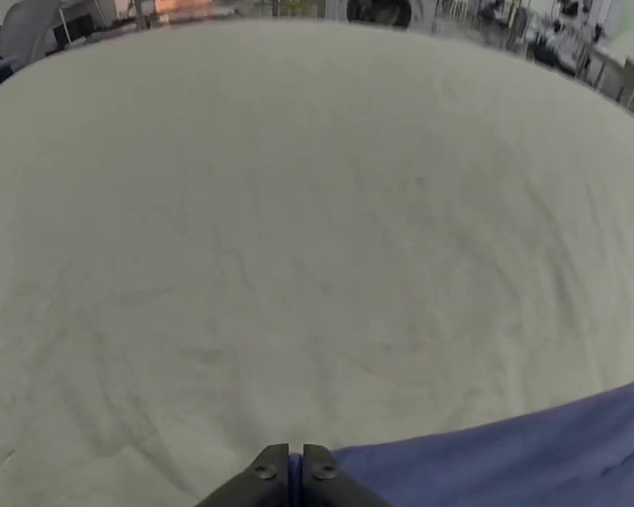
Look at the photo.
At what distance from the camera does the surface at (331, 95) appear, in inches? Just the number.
13.5

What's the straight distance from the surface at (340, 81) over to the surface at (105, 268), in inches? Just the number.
13.2

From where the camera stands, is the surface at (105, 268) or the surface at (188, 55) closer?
surface at (105, 268)

